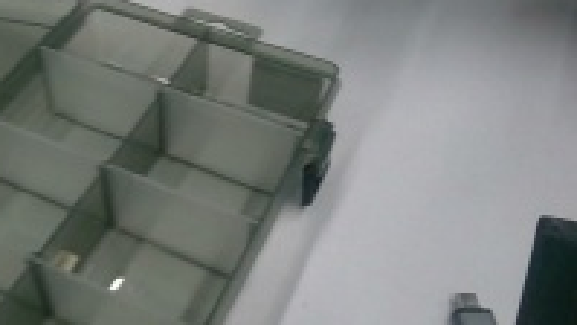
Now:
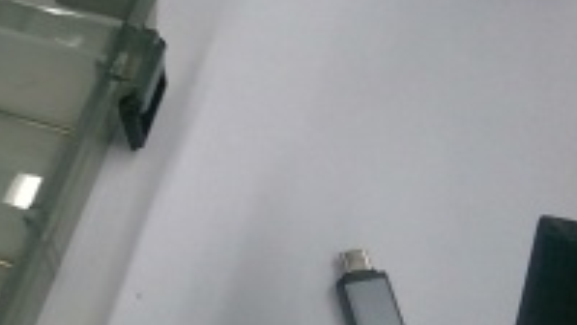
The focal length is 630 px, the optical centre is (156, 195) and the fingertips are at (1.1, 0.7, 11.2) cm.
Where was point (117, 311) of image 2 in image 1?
[288, 313]
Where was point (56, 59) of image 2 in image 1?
[267, 132]
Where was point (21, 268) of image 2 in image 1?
[241, 257]
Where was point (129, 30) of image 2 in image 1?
[314, 120]
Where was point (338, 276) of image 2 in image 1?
[453, 310]
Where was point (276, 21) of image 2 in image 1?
[410, 133]
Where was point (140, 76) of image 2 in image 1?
[320, 152]
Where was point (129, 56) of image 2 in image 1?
[315, 137]
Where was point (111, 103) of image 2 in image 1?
[299, 167]
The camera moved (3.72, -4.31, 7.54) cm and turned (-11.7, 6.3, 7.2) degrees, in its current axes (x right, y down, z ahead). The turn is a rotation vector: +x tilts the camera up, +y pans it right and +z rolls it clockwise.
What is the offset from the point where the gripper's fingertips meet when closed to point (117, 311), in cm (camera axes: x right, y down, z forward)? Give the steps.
Match in image 1: (288, 313)
Lens distortion: small
Without the rotation = (288, 313) rotated by (11.7, -6.3, -7.2) degrees = (221, 170)
Disparity in y = 170 − 311 = -141 px
Pixels from centre = 170 − 195 = -25 px
Depth = (focal length × move down − pixels from centre × move ahead) ÷ disparity = (630 × (-4.31) − (-25) × 7.54) ÷ (-141) = (-2715.3 − (-188.5)) ÷ (-141) = -2526.8 ÷ (-141) = 17.9 cm
Right of the camera = (x − centre x) × depth ÷ focal length = (117 − 156) × 17.9 ÷ 630 = -1.1 cm
Down from the camera = (y − centre y) × depth ÷ focal length = (311 − 195) × 17.9 ÷ 630 = 3.3 cm
Offset = (right, down, depth) − fingertips = (-1.1, 3.3, 17.9) − (1.1, 0.7, 11.2) = (-2.2, 2.6, 6.7) cm
Between the fingers? no
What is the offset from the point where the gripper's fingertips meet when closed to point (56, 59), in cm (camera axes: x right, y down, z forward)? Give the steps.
Match in image 1: (267, 132)
Lens distortion: small
Without the rotation = (267, 132) rotated by (11.7, -6.3, -7.2) degrees = (183, -10)
Disparity in x = 183 − 56 = 127 px
Pixels from centre = 183 − 156 = 27 px
Depth = (focal length × move right − pixels from centre × move ahead) ÷ disparity = (630 × 3.72 − 27 × 7.54) ÷ 127 = (2343.6 − 203.58) ÷ 127 = 2140.02 ÷ 127 = 16.9 cm
Right of the camera = (x − centre x) × depth ÷ focal length = (56 − 156) × 16.9 ÷ 630 = -2.7 cm
Down from the camera = (y − centre y) × depth ÷ focal length = (59 − 195) × 16.9 ÷ 630 = -3.6 cm
Offset = (right, down, depth) − fingertips = (-2.7, -3.6, 16.9) − (1.1, 0.7, 11.2) = (-3.8, -4.3, 5.7) cm
Between the fingers? no
